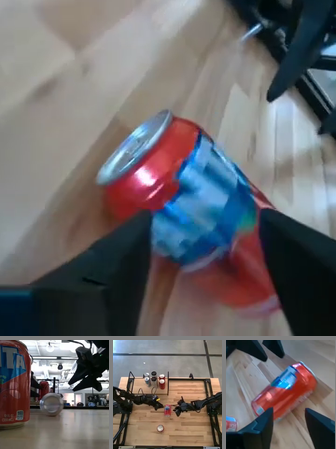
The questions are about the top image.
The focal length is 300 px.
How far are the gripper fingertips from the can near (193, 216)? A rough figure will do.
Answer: 3cm.
